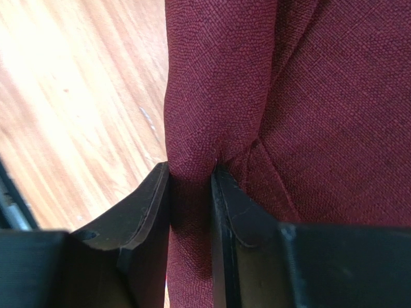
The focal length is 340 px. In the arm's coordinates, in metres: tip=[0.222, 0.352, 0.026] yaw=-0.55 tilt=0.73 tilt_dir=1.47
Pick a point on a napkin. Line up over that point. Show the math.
Napkin: at (392, 64)
Where the gripper would land: (198, 162)
Gap right in the picture: about 0.075 m
Gap up in the picture: about 0.047 m
Picture right, in the arm's axes = (cos(yaw), sin(yaw)) = (cos(-0.55), sin(-0.55)) = (0.853, -0.523)
Picture up, in the arm's axes = (-sin(yaw), cos(yaw)) = (0.523, 0.853)
Move = gap right * picture right + gap up * picture up = 0.075 * (0.853, -0.523) + 0.047 * (0.523, 0.853) = (0.089, 0.001) m
Target = tip + move = (0.222, 0.352) + (0.089, 0.001) = (0.311, 0.353) m
Length of the move = sqrt(0.089^2 + 0.001^2) = 0.089 m
Lined up before the move (within 0.02 m)? 0.089 >= 0.02, so no
